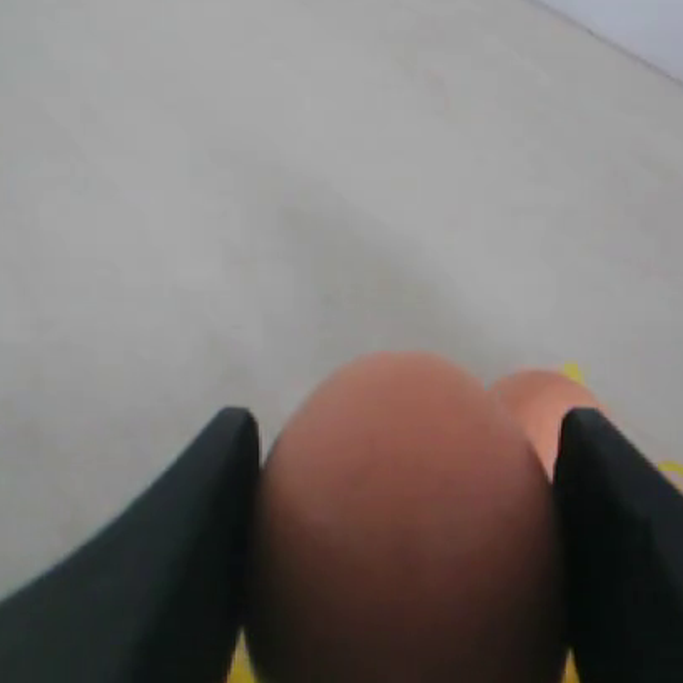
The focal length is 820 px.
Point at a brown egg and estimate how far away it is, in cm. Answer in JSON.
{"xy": [408, 560], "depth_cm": 8.9}
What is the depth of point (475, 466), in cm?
9.7
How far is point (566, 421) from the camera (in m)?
0.11
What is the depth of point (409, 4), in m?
0.44
